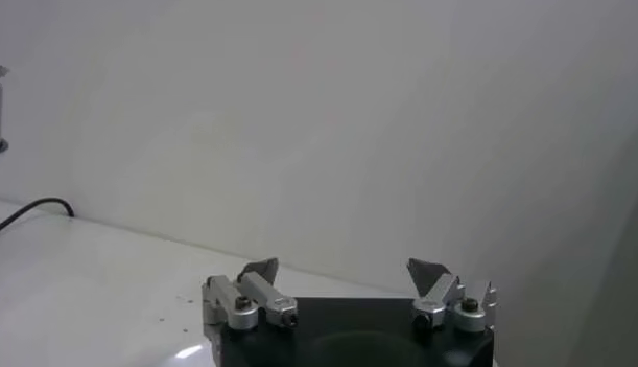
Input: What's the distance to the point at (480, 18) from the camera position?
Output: Around 45.8 cm.
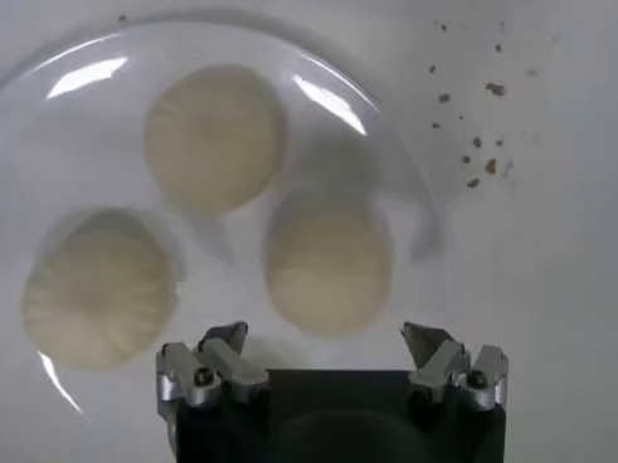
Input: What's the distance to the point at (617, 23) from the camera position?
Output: Around 30.9 cm.
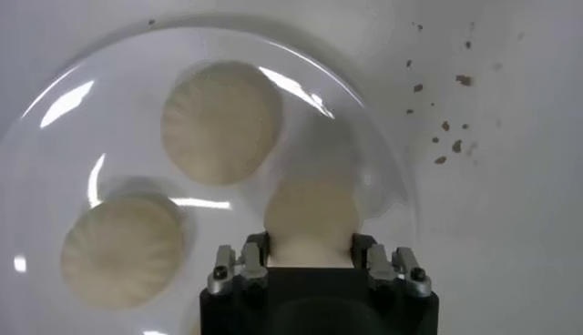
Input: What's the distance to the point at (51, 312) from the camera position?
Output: Around 23.1 cm.
